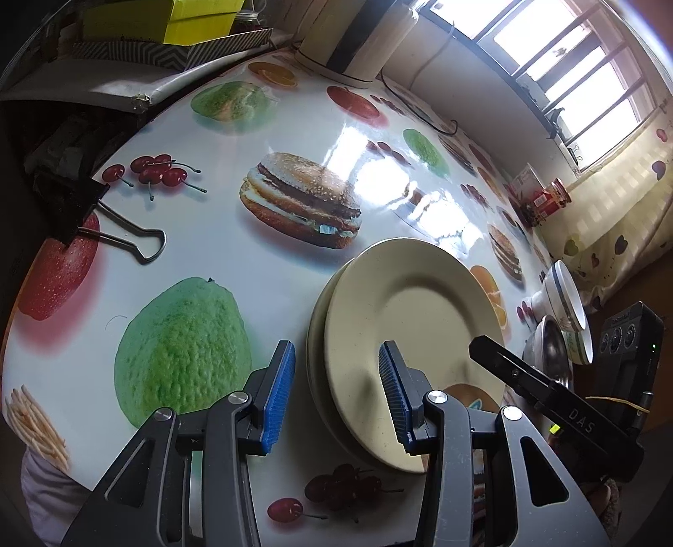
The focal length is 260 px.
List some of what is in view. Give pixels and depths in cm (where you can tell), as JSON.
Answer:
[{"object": "black binder clip", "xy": [117, 235], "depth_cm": 11.2}, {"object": "red jar", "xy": [551, 202]}]

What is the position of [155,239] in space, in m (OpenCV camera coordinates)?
(-0.105, -0.025, 0.124)

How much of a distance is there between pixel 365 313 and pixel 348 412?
51 mm

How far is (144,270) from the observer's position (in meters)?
0.115

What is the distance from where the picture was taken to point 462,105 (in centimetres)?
49.4

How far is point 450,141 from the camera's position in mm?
426

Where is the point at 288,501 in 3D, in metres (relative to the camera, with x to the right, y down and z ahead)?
(-0.025, 0.117, 0.099)

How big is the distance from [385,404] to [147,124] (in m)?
0.271

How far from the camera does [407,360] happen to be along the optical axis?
0.140 m

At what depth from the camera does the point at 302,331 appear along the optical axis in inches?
5.72

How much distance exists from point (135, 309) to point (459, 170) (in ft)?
1.481

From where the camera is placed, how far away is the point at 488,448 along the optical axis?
5.9cm

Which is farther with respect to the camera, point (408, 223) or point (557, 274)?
point (557, 274)

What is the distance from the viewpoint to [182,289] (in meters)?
0.123

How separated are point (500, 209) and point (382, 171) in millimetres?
294

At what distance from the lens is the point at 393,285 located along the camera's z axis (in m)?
0.151

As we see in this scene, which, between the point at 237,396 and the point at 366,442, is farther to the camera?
the point at 366,442

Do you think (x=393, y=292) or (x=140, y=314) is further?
(x=393, y=292)
